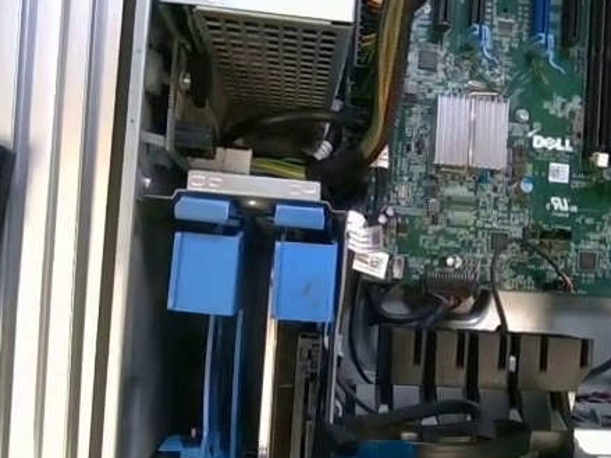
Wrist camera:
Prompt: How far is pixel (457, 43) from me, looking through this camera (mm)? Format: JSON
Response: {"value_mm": 330}

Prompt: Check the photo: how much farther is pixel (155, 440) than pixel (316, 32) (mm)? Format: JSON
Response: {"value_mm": 31}

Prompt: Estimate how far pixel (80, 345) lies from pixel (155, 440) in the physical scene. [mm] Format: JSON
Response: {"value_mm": 137}

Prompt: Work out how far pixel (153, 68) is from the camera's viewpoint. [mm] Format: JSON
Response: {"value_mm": 185}

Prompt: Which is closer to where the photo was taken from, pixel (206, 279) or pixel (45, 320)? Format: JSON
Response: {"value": "pixel (206, 279)"}

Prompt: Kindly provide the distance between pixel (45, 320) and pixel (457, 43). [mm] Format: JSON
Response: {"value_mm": 297}

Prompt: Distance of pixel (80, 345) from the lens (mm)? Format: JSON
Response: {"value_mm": 334}

